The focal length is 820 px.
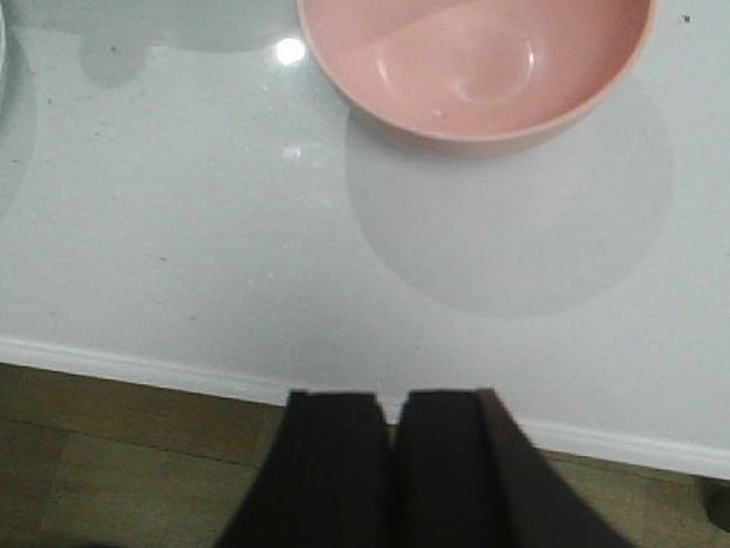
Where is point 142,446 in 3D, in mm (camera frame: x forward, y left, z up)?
(1143, 302, -234)

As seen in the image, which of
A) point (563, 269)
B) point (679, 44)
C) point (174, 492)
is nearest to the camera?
point (563, 269)

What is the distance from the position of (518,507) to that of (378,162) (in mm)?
278

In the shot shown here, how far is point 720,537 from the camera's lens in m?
1.010

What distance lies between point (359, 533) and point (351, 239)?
10.41 inches

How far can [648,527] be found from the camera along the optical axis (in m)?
1.021

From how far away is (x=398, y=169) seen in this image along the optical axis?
1.146 ft

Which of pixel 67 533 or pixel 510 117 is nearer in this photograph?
pixel 510 117

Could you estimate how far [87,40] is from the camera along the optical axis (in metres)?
0.378

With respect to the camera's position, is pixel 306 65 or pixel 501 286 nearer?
pixel 501 286

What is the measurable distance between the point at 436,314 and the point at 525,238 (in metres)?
0.049

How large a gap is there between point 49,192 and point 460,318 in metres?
0.184

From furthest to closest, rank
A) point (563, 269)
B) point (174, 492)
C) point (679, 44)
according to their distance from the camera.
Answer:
point (174, 492) > point (679, 44) > point (563, 269)

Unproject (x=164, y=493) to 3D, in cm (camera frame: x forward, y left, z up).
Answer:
(112.3, 26.7, -29.2)

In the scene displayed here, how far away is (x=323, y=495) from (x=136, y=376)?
10.35 inches

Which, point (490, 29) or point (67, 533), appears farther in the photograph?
point (67, 533)

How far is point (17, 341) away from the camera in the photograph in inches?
13.33

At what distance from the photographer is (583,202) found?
339mm

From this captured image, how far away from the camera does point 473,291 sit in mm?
332

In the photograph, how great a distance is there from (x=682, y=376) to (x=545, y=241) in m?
0.073

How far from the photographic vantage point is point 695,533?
1.013m

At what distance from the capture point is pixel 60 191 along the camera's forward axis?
1.168 feet

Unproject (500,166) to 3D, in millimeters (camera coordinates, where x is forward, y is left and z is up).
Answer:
(346, -57, 46)
